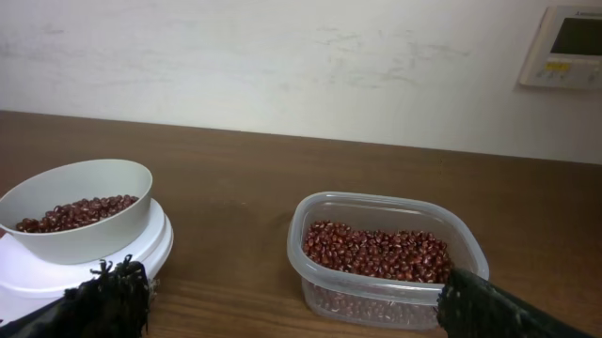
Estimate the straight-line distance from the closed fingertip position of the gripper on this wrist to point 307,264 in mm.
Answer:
142

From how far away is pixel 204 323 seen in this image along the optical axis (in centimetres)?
26.3

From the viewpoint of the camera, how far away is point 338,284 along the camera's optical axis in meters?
0.223

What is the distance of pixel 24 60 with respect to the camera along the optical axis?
2.014 ft

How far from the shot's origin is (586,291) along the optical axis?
31.7cm

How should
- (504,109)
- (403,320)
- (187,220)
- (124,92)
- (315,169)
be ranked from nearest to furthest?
(403,320) → (187,220) → (315,169) → (504,109) → (124,92)

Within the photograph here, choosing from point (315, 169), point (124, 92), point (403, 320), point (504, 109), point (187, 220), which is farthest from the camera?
point (124, 92)

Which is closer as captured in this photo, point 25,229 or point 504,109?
point 25,229

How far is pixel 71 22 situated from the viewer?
573 mm

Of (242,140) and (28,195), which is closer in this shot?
(28,195)

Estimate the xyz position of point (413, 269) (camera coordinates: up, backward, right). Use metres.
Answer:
(-0.091, -0.273, 0.103)

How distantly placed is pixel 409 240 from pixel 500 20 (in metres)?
0.442

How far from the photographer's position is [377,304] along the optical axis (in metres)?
0.242

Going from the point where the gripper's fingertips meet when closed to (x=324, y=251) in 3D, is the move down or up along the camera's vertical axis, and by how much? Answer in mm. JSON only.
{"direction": "down", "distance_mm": 42}

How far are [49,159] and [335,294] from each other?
516 millimetres

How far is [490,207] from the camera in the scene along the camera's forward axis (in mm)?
445

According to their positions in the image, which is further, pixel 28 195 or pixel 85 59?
pixel 85 59

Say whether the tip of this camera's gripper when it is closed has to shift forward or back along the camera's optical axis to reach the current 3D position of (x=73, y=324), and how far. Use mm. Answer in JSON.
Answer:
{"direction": "back", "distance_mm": 29}

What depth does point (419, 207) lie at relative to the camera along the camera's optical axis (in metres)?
0.307

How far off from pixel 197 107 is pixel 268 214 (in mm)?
337

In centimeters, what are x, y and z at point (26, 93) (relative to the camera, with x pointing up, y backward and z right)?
(16.1, -64.6, -58.1)

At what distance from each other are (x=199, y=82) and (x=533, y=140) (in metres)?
0.664

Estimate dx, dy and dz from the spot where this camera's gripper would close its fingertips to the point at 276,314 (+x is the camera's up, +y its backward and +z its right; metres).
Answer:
(-0.097, -0.180, -0.020)

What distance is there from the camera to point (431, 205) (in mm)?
306

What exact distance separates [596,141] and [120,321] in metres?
0.800

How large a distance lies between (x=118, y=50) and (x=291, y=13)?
34.3 centimetres

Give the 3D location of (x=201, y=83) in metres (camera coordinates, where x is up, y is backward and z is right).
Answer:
(0.169, -0.602, -0.191)
